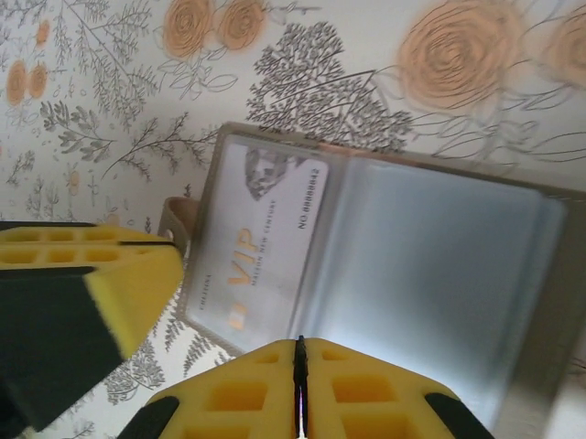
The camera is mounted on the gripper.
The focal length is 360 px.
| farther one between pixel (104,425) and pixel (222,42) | Pixel (104,425) |
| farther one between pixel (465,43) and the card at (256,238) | The card at (256,238) |
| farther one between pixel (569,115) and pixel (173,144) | Pixel (173,144) |
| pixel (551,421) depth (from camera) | 0.11 m |
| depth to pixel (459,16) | 0.12 m |
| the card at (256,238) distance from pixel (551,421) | 0.12 m |
